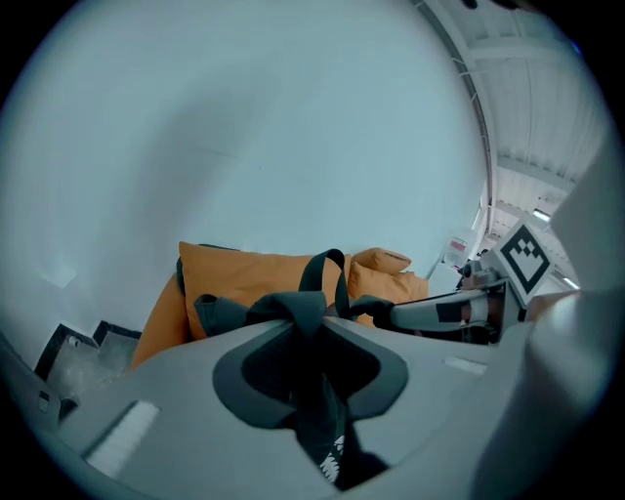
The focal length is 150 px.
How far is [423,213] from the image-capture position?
0.909 m

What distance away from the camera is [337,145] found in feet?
1.606

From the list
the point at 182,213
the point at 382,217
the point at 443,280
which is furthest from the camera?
the point at 443,280

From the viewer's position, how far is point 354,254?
0.733 metres

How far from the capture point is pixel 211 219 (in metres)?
0.418

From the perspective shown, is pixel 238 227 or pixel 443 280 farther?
pixel 443 280

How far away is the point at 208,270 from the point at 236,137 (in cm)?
39.2

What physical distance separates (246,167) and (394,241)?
0.872 meters

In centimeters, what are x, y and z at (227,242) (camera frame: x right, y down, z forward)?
(-29.5, -1.8, 46.9)

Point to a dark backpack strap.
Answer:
(319, 396)

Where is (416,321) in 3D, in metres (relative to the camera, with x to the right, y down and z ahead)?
(0.103, 0.073, 0.119)

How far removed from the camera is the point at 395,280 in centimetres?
70.0

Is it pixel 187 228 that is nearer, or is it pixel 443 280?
pixel 187 228

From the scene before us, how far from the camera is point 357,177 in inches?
22.71

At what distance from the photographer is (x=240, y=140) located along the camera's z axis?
361mm

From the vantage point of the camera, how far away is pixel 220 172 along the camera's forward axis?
37.6 centimetres

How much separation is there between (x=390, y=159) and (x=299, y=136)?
0.466 meters

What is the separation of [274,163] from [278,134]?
9.8cm
